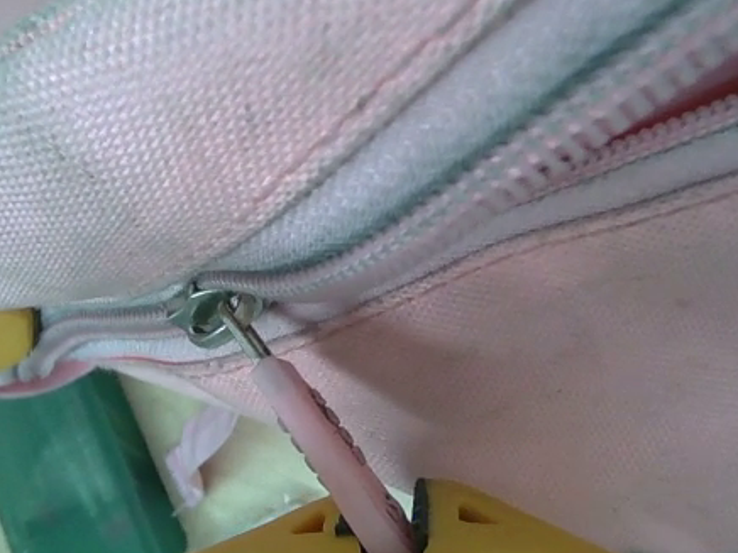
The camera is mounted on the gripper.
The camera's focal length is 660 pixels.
Looking at the point at (293, 418) and the point at (100, 442), what sits nearer the lens is the point at (293, 418).
The range from the camera to the point at (153, 535) is 28 centimetres.
The Euclidean distance from the point at (153, 535) to the point at (280, 462) measures 6 centimetres.
The point at (78, 526) sits 29 centimetres from the camera.
The photo places the point at (12, 454) at a depth of 30 centimetres.
The point at (12, 454) and the point at (78, 526) sit about 5 centimetres from each other.
